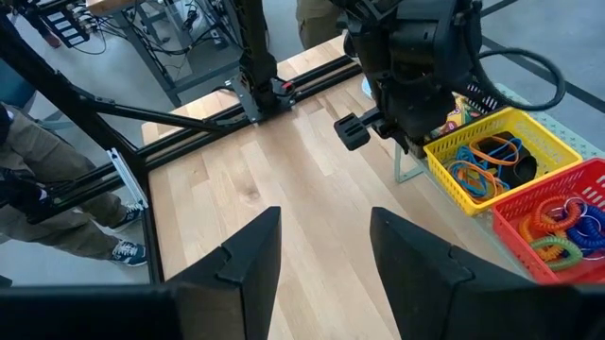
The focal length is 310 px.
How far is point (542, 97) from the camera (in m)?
1.720
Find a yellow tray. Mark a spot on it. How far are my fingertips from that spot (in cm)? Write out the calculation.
Where the fingertips would meet: pixel (330, 220), depth ≈ 10.9 cm
Yellow tray: pixel (558, 157), depth ≈ 40.6 cm
Forward = object depth − fingertip depth = 40.6 − 10.9 = 29.7 cm
Right of the fingertips ≈ 33.2 cm
Down from the fingertips ≈ -3.3 cm
Distance = √(forward² + right² + down²) = √(29.7² + 33.2² + (-3.3)²) = 44.7 cm
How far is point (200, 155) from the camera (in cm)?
76.8
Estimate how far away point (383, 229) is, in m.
0.096
